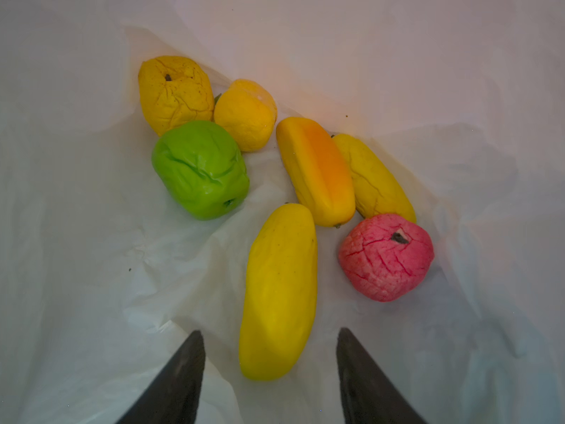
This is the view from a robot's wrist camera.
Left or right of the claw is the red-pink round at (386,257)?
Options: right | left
right
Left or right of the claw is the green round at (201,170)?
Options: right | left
left
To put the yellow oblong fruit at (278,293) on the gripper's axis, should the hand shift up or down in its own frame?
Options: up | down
down
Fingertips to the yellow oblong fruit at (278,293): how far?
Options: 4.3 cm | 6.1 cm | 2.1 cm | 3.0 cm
6.1 cm
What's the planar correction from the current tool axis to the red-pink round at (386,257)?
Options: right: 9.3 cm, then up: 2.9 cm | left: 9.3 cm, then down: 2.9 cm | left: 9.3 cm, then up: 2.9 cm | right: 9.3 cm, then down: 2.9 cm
right: 9.3 cm, then down: 2.9 cm
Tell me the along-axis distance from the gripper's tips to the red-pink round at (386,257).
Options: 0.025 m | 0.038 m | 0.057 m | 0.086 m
0.086 m
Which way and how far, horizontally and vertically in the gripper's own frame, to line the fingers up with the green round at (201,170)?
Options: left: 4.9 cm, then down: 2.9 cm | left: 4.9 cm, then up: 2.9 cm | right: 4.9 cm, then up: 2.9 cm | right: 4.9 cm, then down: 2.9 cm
left: 4.9 cm, then up: 2.9 cm
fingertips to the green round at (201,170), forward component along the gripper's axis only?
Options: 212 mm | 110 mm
110 mm
